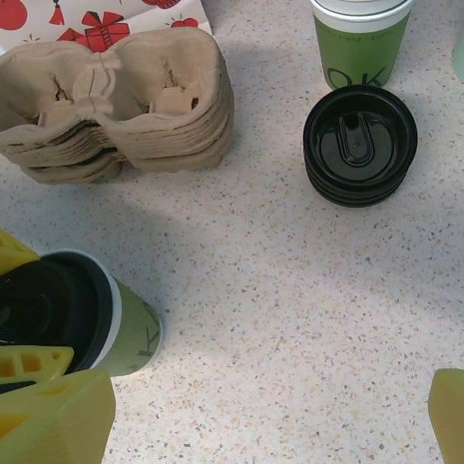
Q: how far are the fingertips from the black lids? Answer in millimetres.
272 millimetres
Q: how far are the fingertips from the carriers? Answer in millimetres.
300 millimetres
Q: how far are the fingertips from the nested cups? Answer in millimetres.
303 millimetres
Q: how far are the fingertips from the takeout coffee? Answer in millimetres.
193 millimetres
